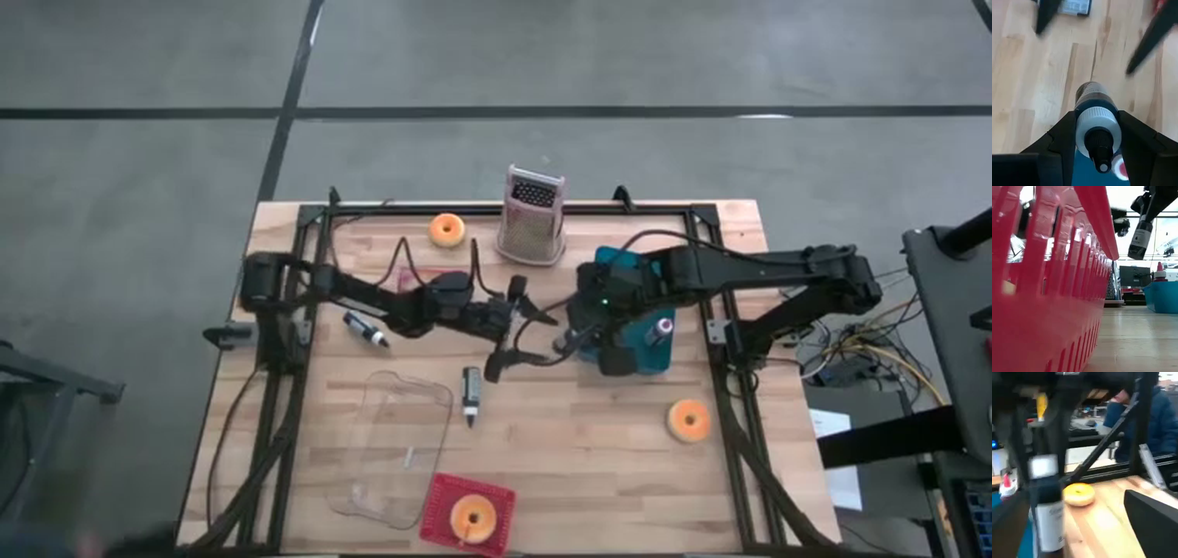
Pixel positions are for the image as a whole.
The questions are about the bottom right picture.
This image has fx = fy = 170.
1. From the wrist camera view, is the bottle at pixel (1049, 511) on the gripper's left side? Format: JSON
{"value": true}
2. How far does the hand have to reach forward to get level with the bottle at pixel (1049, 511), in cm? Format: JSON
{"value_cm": 1.2}
